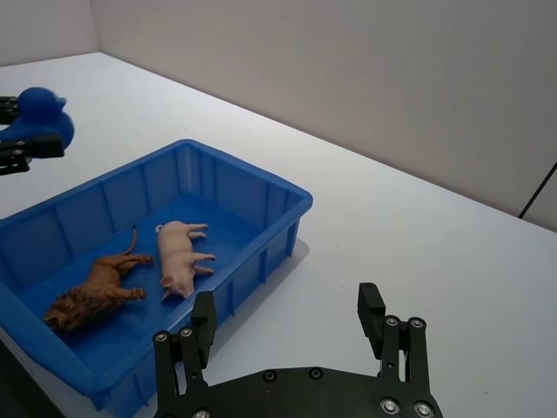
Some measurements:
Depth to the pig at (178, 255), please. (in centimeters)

about 31.8 centimetres

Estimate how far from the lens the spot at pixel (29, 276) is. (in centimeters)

about 30.1 centimetres

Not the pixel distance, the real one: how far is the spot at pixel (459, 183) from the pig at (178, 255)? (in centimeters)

about 41.9 centimetres

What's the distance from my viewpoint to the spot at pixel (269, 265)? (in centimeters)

about 33.4 centimetres

